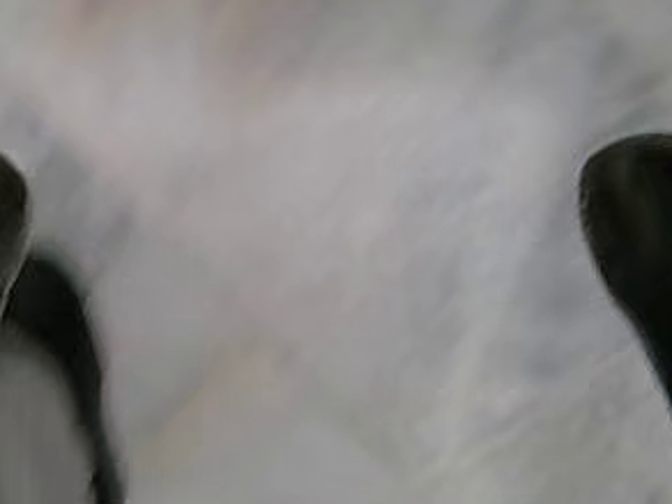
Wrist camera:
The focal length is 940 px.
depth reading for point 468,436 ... 69.5 cm
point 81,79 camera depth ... 60.3 cm
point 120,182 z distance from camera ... 62.0 cm
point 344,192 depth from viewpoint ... 65.0 cm
